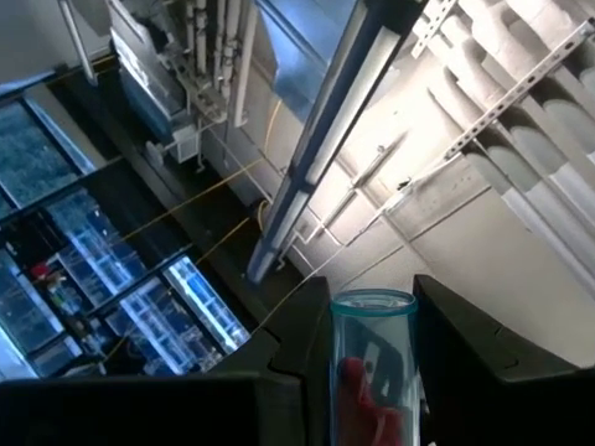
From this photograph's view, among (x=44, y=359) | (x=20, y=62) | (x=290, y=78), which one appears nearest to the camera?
(x=290, y=78)

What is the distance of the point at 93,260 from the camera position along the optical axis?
4.403 metres

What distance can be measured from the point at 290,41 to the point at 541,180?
4.507 feet

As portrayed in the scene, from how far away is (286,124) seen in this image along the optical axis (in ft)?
11.621

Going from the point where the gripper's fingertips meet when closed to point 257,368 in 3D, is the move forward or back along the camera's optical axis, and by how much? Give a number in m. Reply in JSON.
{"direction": "back", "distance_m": 0.048}

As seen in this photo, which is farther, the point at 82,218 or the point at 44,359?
the point at 82,218

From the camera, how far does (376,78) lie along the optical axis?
57.62 inches

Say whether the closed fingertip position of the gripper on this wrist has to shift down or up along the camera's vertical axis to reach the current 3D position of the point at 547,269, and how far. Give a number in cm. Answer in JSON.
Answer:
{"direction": "down", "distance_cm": 27.8}

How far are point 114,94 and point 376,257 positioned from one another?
386.6 cm

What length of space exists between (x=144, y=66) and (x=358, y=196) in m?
2.632

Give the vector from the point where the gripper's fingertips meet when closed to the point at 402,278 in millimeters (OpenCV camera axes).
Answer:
(992, 512, 3688)

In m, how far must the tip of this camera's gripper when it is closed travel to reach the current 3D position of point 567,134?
1.598

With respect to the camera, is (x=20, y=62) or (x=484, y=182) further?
(x=20, y=62)

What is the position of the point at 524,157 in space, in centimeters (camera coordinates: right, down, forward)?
(89.9, -25.7, 151.5)

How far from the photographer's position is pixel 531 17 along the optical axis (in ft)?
4.134

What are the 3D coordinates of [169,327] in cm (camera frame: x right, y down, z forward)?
(-137.3, 113.2, 443.5)

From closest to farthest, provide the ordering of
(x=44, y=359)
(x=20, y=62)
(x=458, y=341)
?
(x=458, y=341)
(x=44, y=359)
(x=20, y=62)

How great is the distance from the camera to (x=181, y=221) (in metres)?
4.963

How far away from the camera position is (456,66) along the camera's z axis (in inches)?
61.54

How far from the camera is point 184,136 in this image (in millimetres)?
4905

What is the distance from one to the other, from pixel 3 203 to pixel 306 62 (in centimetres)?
384.5

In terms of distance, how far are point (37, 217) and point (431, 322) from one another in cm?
493.3

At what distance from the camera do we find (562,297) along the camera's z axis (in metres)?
2.469

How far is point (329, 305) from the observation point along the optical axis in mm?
91

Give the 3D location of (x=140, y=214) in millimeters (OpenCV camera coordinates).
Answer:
(-1810, -91, 4823)

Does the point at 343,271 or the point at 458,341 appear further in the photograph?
the point at 343,271

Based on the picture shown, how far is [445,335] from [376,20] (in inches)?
54.75
